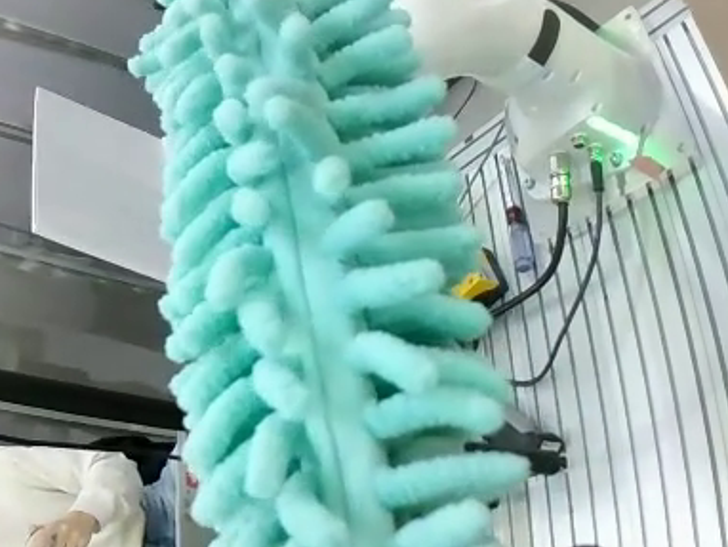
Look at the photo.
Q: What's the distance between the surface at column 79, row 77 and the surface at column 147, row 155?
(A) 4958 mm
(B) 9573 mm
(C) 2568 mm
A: C
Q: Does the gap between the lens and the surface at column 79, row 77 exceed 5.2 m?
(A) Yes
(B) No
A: B
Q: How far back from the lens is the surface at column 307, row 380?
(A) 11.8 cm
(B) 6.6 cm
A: A
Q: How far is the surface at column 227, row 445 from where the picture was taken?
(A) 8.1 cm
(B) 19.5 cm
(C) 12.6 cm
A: C
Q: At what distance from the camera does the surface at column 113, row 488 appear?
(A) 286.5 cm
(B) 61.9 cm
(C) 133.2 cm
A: C
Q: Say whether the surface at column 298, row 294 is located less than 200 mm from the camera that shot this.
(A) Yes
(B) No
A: A
